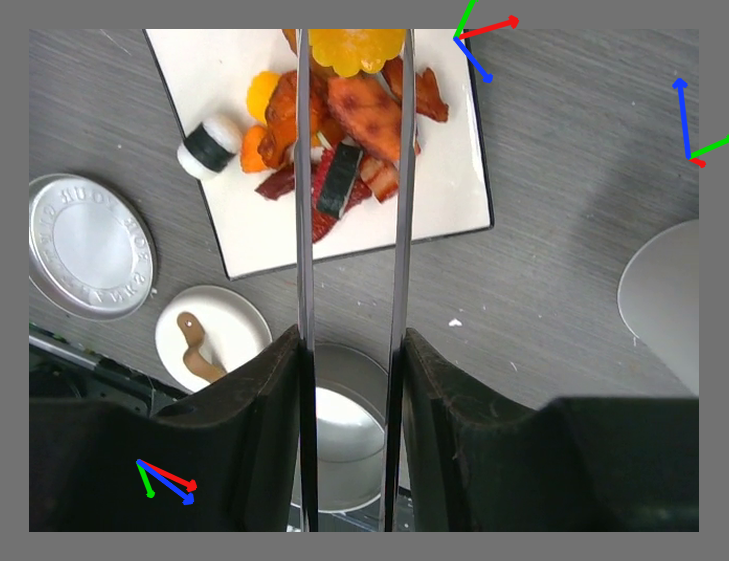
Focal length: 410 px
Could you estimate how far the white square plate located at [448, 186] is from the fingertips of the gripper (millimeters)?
about 182 millimetres
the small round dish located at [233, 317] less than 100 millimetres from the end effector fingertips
no
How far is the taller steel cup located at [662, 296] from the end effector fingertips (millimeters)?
about 230 millimetres
